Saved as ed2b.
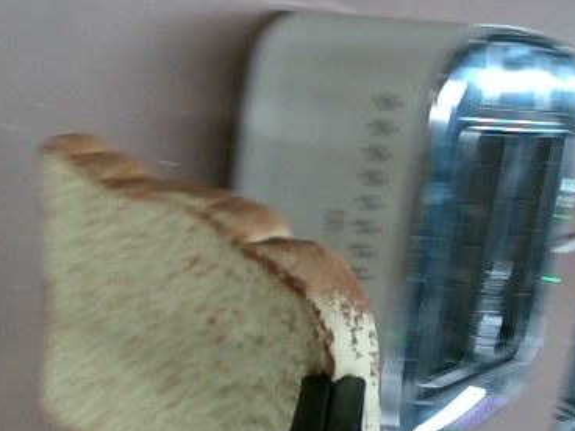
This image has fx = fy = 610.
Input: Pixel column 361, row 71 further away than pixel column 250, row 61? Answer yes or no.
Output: No.
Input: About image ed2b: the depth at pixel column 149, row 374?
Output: About 0.211 meters.
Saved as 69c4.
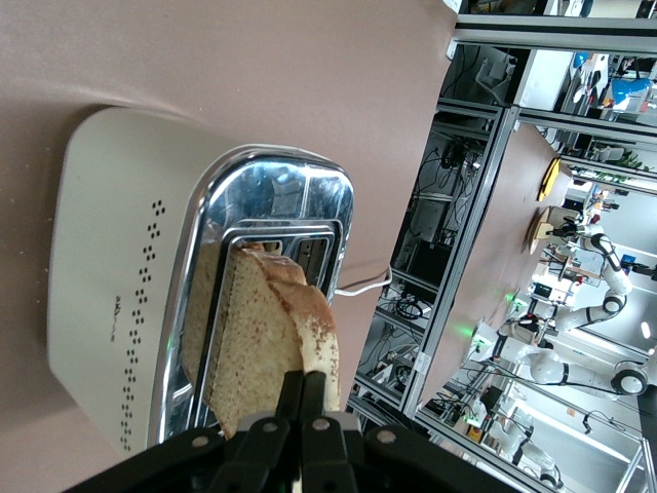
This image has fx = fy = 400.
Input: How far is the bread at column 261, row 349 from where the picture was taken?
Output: About 0.178 meters.
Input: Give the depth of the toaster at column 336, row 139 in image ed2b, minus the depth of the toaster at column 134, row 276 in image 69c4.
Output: 0.100 meters.
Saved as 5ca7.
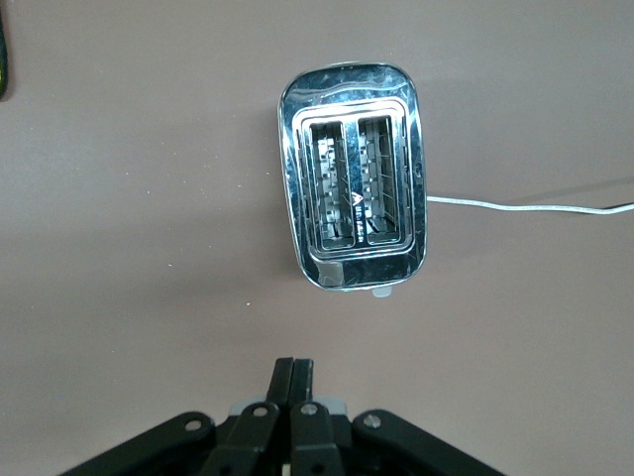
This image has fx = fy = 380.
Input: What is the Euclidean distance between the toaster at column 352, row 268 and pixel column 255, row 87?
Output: About 0.317 meters.
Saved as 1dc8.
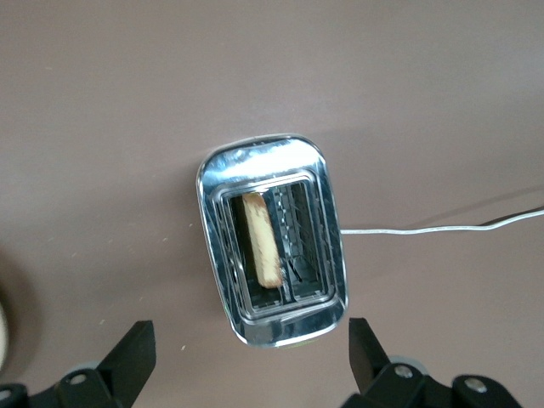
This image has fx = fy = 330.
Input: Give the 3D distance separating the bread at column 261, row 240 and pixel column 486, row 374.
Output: About 0.611 meters.
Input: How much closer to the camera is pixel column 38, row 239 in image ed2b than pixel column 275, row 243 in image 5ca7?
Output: 0.252 meters.
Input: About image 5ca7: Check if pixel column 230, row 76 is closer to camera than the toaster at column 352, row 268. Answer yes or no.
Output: No.
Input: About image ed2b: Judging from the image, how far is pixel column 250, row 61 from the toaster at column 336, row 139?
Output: About 0.118 meters.
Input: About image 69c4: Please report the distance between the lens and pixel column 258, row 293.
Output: About 0.188 meters.
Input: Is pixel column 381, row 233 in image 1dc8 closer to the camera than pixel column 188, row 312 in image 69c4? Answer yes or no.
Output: No.
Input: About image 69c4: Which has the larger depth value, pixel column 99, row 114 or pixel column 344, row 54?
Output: Pixel column 344, row 54.
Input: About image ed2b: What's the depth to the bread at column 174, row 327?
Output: About 0.201 meters.
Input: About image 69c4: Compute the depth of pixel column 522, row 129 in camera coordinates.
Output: About 1.386 meters.
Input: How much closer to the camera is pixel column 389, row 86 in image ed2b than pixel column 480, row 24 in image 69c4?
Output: 0.402 meters.
